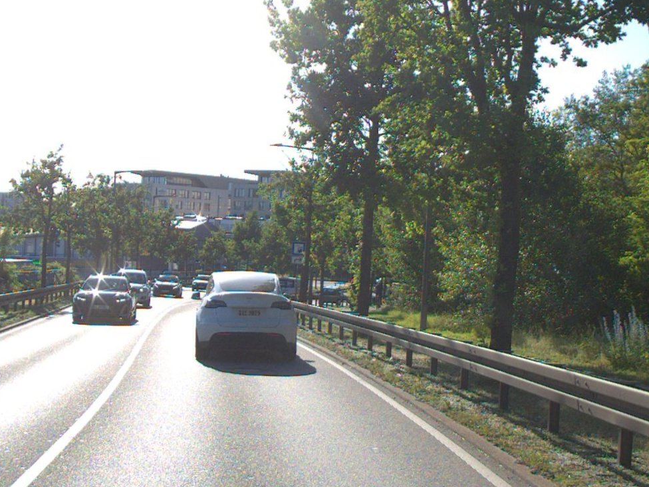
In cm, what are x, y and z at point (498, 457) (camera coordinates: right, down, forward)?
(149, 175, 923)

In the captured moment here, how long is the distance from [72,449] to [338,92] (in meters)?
17.7

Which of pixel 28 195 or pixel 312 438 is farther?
pixel 28 195

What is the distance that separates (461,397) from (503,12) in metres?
4.82

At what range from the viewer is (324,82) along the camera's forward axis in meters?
27.4

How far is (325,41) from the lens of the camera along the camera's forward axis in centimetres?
2690

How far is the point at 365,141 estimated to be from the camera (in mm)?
29035

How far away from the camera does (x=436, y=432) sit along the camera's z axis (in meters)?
10.7

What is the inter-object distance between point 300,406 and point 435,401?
1706 mm

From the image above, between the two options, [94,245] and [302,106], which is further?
[94,245]

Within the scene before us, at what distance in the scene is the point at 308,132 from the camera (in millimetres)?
27987

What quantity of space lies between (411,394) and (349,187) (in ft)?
45.6

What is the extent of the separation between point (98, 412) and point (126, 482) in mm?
4093

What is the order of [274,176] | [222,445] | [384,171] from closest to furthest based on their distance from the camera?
[222,445] < [384,171] < [274,176]

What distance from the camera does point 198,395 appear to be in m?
13.8

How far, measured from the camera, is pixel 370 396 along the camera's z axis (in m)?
13.8

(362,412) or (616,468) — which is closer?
(616,468)

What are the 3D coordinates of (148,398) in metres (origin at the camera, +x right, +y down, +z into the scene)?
(-2.19, 1.85, 13.32)

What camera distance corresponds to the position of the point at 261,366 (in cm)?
1851

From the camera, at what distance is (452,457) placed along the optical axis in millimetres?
9287

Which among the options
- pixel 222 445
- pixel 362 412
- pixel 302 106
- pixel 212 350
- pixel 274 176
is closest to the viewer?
pixel 222 445

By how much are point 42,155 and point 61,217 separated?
3.07m

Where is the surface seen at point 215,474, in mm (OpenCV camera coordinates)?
(-844, 1712, 8284)
